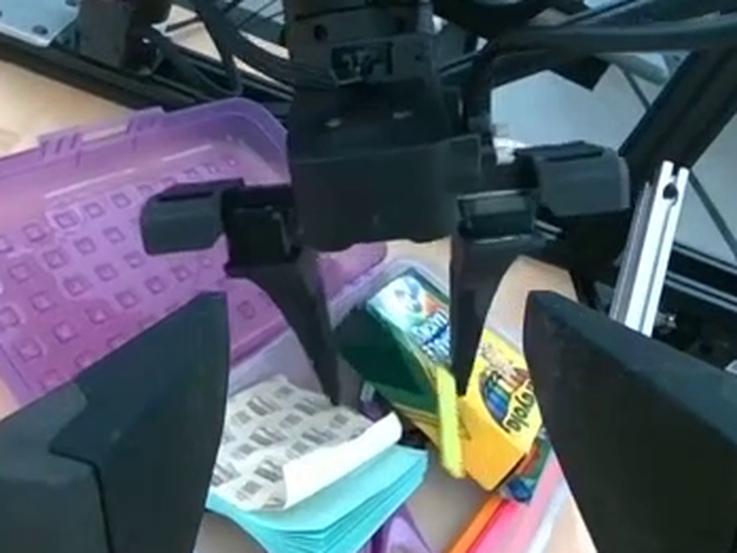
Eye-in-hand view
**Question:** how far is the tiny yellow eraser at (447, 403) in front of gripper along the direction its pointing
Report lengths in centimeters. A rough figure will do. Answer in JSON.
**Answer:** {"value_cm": 16}

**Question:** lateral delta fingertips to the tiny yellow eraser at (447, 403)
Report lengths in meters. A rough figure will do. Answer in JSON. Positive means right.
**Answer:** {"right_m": 0.05}

